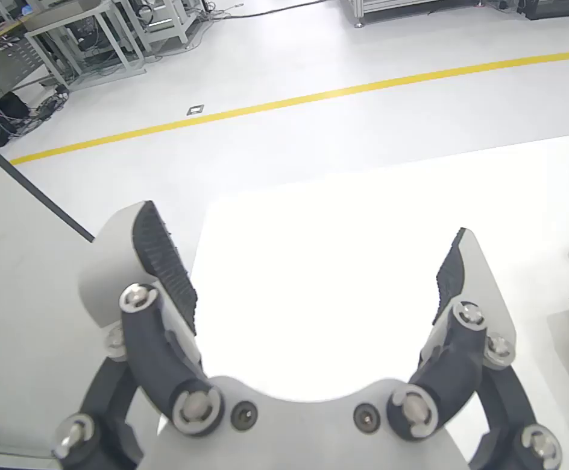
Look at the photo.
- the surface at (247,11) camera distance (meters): 3.434
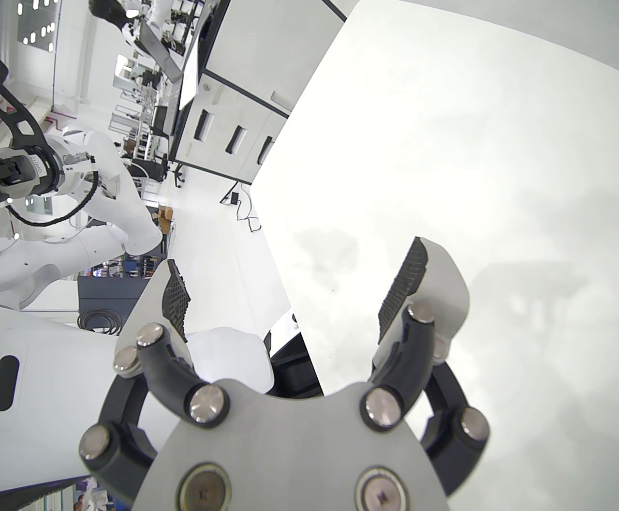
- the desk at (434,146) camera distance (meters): 0.342
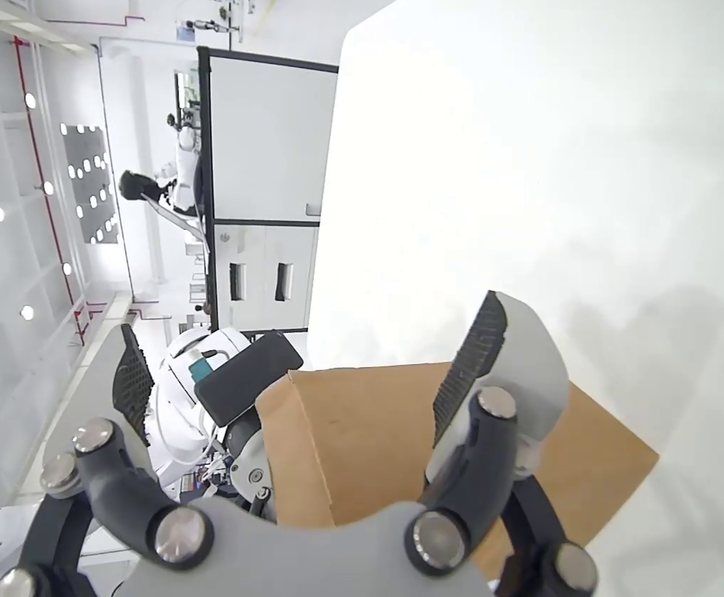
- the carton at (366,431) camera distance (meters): 0.141
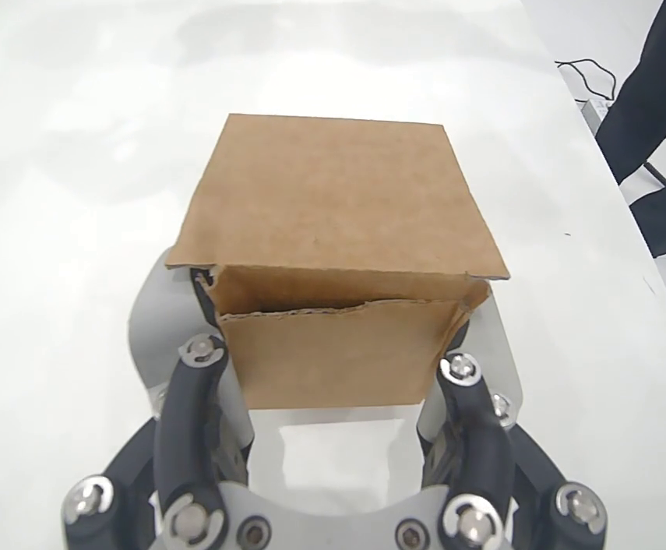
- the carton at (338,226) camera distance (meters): 0.098
